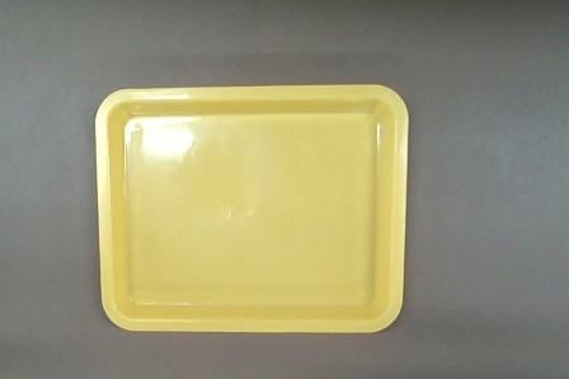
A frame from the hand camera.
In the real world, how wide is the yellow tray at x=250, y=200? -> About 33.4cm across.
